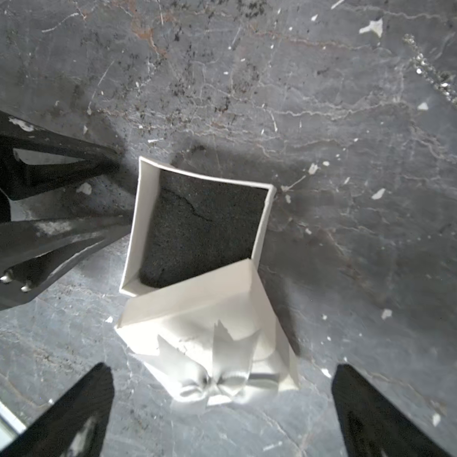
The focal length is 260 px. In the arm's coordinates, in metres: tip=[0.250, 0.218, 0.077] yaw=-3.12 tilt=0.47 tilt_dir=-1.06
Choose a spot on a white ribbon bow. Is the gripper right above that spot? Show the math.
White ribbon bow: at (248, 387)
Going straight down, the gripper lands at: (249, 346)
Offset right in the image ≈ -0.002 m
Offset up in the image ≈ -0.024 m
Image right, in the arm's axes = (cos(yaw), sin(yaw)) = (cos(-3.12), sin(-3.12)) = (-1.000, -0.022)
Image up, in the arm's axes = (-sin(yaw), cos(yaw)) = (0.022, -1.000)
Move = offset right × image right + offset up × image up = -0.002 × (-1.000, -0.022) + (-0.024) × (0.022, -1.000) = (0.001, 0.024) m
Target = tip + move = (0.250, 0.218) + (0.001, 0.024) = (0.251, 0.242) m
Distance to move = √(0.001² + 0.024²) = 0.024 m
Lined up (within 0.02 m)? 0.024 ≥ 0.02, so no
